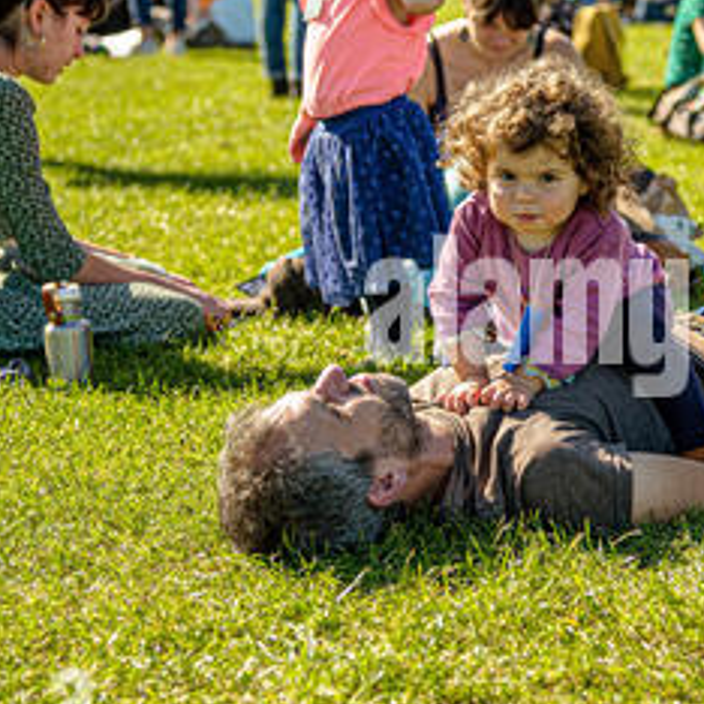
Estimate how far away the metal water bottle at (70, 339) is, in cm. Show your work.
Opposite edges: (65, 282), (69, 384)
Physical span ~ 35.7 cm
Span in pixels = sqrt((69 - 65)**2 + (384 - 282)**2) = 102 px
Focal length ~ 1360 px
Distance = focal length * physical span / span in pixels = 1360 * 35.7 / 102 = 476.0 cm
